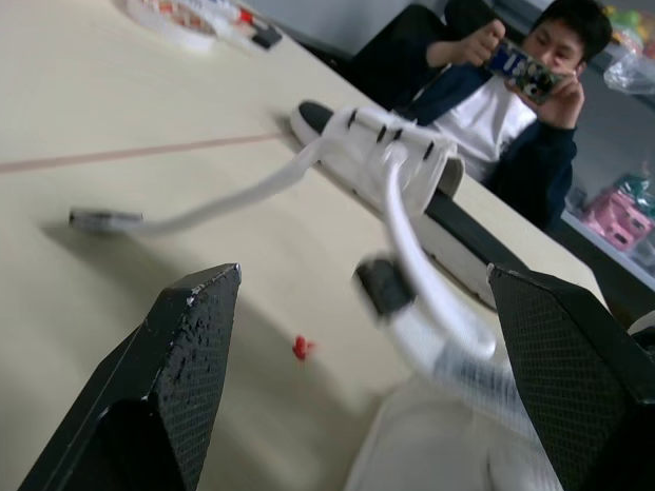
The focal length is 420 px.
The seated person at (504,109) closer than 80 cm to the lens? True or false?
false
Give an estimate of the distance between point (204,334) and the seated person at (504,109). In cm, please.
116.1 cm
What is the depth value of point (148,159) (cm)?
22.7 cm
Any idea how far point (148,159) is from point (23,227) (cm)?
8.4 cm
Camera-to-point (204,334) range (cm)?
7.6 cm
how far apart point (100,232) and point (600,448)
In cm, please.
18.0 cm
